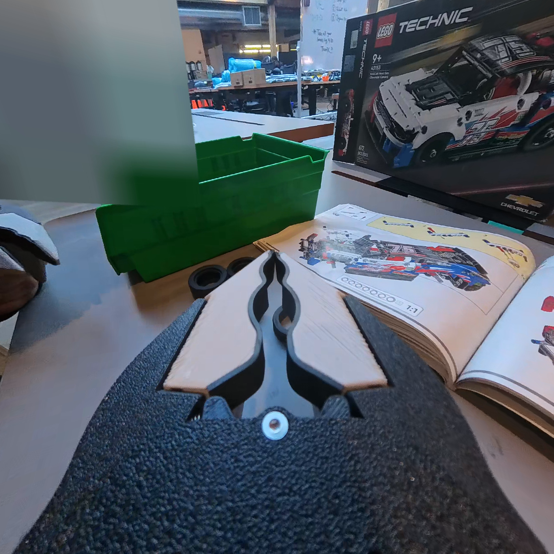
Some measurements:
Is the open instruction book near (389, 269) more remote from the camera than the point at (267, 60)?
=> No
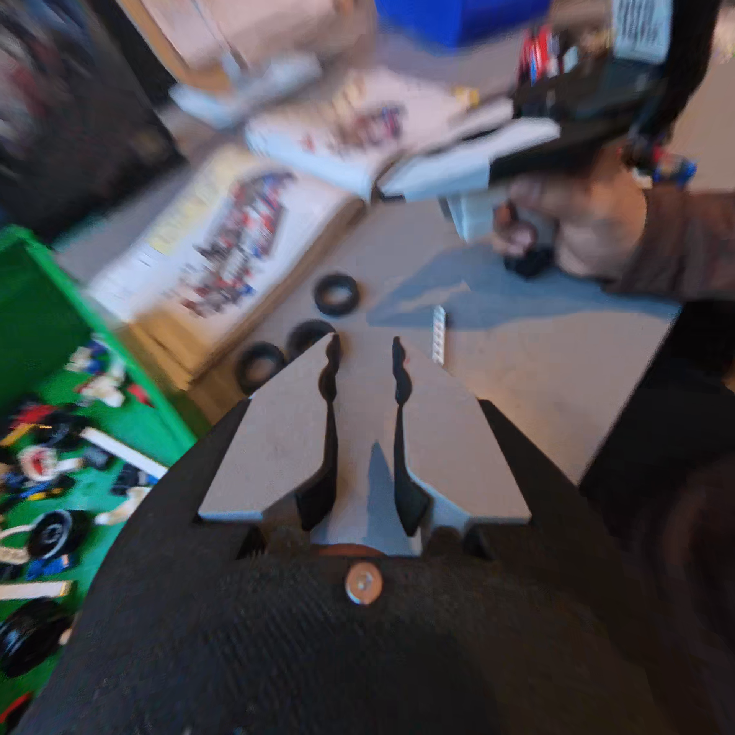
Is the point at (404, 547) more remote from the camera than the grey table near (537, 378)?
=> No
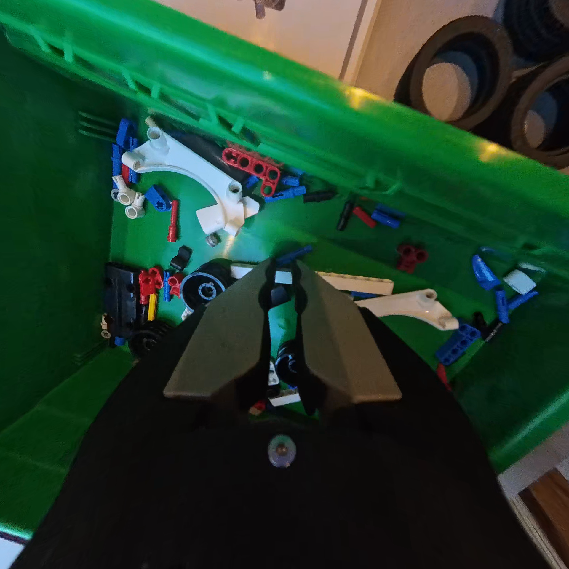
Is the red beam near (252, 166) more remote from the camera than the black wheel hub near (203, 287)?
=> No
